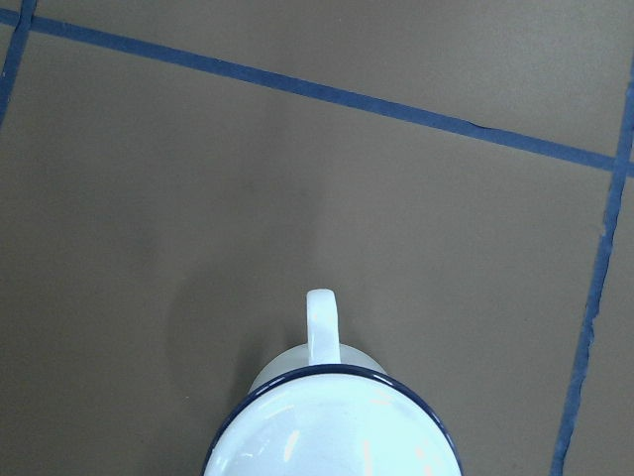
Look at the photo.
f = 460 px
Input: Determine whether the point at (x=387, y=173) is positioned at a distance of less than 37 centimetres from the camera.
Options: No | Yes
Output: Yes
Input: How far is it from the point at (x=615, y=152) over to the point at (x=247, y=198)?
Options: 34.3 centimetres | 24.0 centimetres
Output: 24.0 centimetres
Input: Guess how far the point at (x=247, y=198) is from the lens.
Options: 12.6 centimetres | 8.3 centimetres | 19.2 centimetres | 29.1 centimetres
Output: 29.1 centimetres
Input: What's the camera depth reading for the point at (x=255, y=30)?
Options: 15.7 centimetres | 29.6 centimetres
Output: 29.6 centimetres
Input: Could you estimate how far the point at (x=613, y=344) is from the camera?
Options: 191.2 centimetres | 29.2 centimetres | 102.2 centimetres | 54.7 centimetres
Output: 29.2 centimetres
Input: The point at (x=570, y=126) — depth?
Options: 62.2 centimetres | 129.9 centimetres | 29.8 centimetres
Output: 29.8 centimetres
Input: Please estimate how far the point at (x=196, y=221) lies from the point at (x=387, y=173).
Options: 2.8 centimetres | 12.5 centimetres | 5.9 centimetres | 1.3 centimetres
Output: 12.5 centimetres
